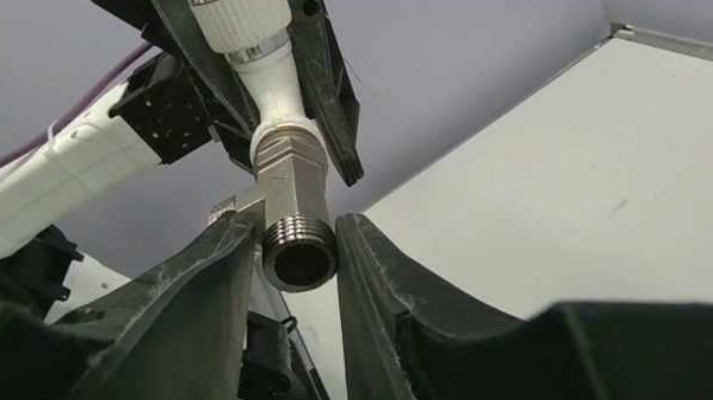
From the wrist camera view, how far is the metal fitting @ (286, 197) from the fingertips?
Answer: 0.9 centimeters.
